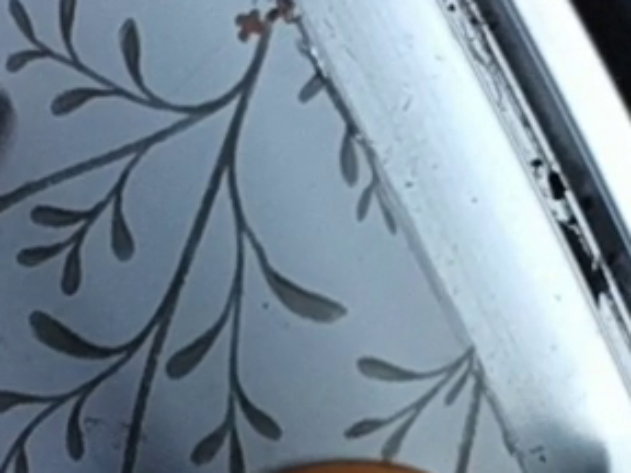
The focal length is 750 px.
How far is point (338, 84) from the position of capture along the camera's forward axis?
94mm

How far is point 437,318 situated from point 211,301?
0.095 feet

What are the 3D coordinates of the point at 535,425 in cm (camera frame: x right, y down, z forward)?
(2.8, 2.5, 9.3)

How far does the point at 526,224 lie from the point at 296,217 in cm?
3.1

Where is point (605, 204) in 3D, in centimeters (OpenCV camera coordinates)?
(4.1, -0.4, 10.1)

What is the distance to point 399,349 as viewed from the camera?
9.4 cm

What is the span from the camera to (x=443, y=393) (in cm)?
9.3

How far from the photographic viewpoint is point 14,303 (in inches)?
3.94

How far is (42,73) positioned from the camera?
0.323 feet

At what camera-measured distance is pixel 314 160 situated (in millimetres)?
94

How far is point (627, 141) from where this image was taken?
0.101 m

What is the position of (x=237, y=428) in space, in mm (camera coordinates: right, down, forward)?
(-10, 25, 97)

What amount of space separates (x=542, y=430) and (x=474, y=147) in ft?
0.126

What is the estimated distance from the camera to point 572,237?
0.327ft

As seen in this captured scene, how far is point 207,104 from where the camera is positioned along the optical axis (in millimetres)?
96

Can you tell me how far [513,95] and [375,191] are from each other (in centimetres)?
2.5
